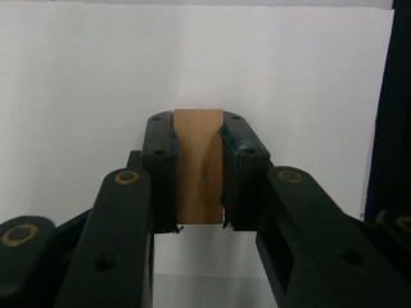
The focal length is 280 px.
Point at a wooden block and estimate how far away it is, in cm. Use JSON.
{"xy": [198, 165], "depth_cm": 9.0}
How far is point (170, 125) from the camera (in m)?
0.086
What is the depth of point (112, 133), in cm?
10.7
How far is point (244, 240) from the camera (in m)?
0.109
